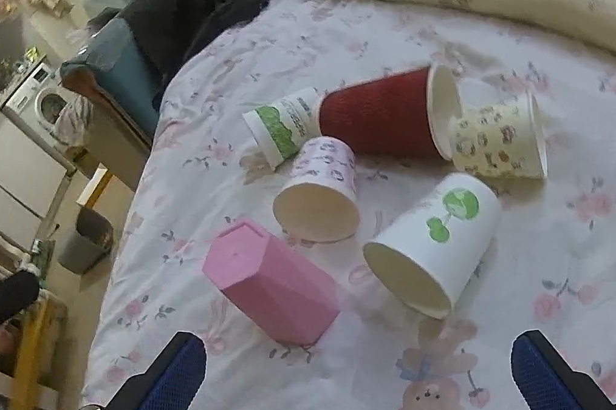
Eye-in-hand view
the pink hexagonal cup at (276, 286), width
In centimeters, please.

about 5.4 cm

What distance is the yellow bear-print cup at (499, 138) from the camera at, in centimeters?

about 25.6 cm

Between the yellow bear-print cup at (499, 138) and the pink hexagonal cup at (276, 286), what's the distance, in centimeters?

about 18.7 cm

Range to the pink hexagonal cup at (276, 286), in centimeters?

about 22.5 cm

